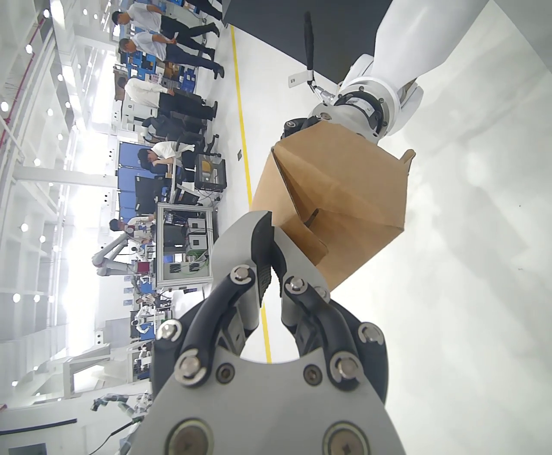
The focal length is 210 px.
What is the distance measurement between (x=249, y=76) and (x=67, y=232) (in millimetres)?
6499

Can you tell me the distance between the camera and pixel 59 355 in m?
4.913

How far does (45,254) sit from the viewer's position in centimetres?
505.7

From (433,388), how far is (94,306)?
25.130 feet

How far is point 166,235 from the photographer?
11.249 ft

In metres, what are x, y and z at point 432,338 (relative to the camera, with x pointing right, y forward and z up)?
(0.315, 0.375, -0.209)

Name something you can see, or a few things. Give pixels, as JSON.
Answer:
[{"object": "brown cardboard carton", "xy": [345, 185]}]

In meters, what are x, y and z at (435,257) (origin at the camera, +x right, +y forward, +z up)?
(0.315, 0.378, -0.053)

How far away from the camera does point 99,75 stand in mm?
5877

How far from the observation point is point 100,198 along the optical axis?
6042 millimetres

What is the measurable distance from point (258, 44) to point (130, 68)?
600.8 centimetres

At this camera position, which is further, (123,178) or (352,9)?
(123,178)

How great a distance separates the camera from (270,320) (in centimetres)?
203.5

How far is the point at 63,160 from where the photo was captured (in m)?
5.636

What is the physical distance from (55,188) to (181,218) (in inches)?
199.49

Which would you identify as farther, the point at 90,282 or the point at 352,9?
the point at 90,282

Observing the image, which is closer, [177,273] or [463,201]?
[463,201]

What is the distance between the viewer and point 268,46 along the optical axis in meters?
2.188
